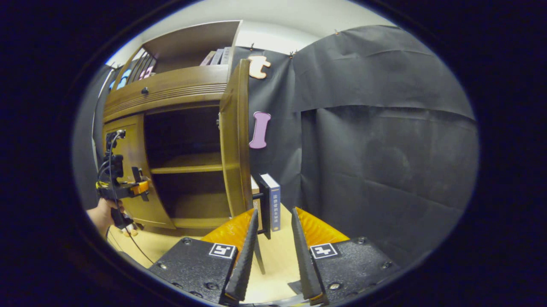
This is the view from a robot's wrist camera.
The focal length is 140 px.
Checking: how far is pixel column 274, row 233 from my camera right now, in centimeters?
The camera is 57.3 centimeters from pixel column 274, row 233.
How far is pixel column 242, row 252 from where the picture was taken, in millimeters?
It's about 64 millimeters away.
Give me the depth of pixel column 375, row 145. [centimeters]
The camera is 49.3 centimeters from pixel column 375, row 145.
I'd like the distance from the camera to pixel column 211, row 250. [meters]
About 0.056 meters from the camera.
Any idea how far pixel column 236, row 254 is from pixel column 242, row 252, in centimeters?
0.4 centimeters
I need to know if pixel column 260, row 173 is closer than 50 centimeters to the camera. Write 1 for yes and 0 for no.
0
